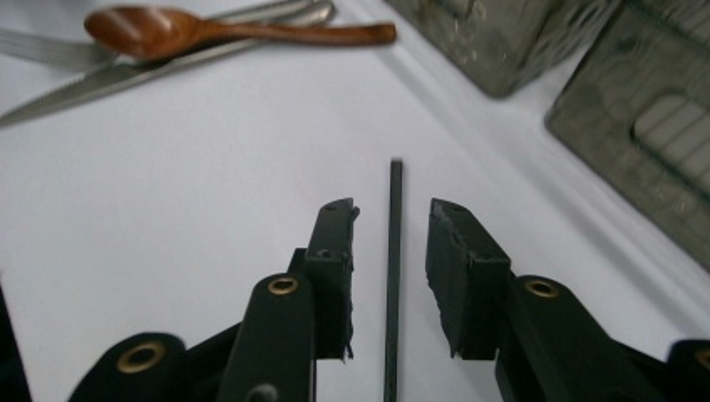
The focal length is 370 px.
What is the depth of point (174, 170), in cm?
20.0
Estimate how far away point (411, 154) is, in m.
0.192
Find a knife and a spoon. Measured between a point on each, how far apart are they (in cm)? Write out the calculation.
Knife: at (121, 76), depth ≈ 22.5 cm
Spoon: at (149, 32), depth ≈ 21.3 cm
Offset across the image ≈ 3.3 cm
Depth offset = 22.5 − 21.3 = 1.2 cm
Distance = √(offset across the image² + depth offset²) = √(3.3² + 1.2²) = 3.5 cm
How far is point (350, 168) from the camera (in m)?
0.192
